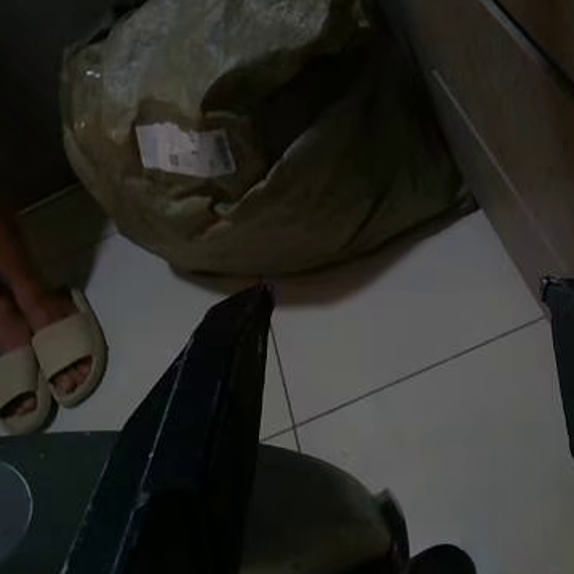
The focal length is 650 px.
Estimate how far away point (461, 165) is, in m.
0.970
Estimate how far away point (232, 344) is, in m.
0.087
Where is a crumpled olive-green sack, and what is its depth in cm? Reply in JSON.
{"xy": [248, 106], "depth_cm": 81.4}
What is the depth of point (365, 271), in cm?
104.8
